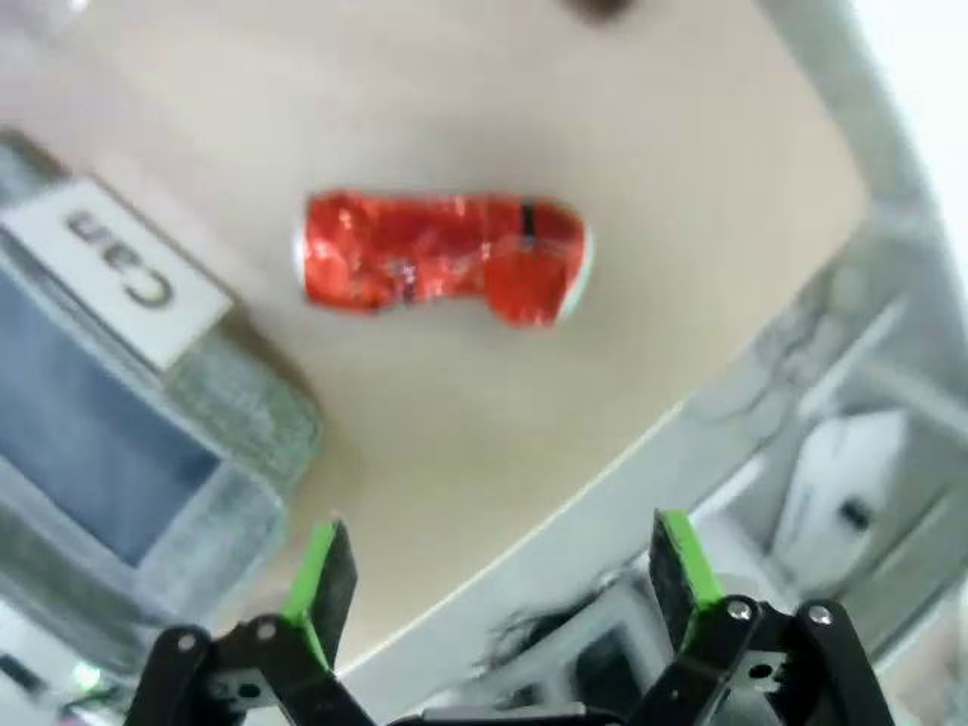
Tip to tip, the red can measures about 121 millimetres.
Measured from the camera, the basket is 207 millimetres away.
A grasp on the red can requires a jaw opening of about 46 millimetres.
